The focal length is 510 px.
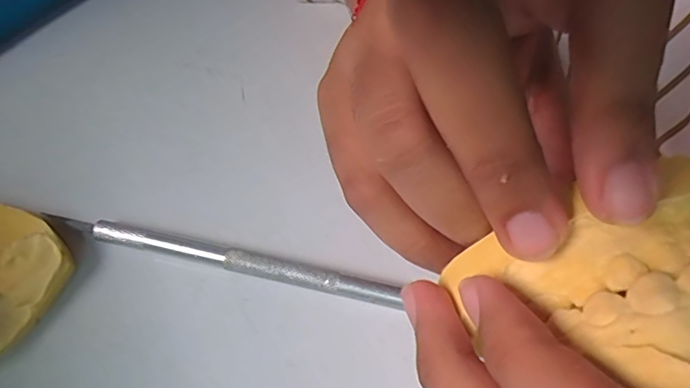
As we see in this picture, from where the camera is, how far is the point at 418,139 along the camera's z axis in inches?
3.97

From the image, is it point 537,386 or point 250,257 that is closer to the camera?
point 537,386

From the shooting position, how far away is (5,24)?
0.762 ft

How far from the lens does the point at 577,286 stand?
9.7 centimetres

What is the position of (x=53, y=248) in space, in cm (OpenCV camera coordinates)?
(-9.6, 1.8, 17.3)

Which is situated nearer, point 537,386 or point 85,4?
point 537,386

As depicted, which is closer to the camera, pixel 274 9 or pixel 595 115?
pixel 595 115

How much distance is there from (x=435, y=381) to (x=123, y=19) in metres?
0.245

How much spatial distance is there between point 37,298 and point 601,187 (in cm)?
16.8

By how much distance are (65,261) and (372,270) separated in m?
0.103

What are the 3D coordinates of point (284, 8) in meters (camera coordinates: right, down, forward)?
(-0.035, -0.109, 0.303)

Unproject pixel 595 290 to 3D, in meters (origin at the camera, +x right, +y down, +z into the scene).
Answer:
(0.047, 0.018, 0.094)

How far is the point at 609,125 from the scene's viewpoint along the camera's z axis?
8.9cm

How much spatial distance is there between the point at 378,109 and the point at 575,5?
0.041 m

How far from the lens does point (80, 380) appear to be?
0.582 feet

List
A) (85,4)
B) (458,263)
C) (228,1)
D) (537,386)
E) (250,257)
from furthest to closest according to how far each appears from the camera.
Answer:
(228,1) > (85,4) > (250,257) > (458,263) > (537,386)

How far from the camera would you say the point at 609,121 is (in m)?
0.089

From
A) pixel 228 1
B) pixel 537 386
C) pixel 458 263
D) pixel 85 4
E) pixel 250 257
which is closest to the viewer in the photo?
pixel 537 386

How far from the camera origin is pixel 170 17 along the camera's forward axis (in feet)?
0.912

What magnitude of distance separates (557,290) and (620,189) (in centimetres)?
2.4

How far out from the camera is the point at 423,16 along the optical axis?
82 mm

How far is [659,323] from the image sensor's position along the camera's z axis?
8.3 centimetres

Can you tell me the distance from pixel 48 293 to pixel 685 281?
6.97 inches
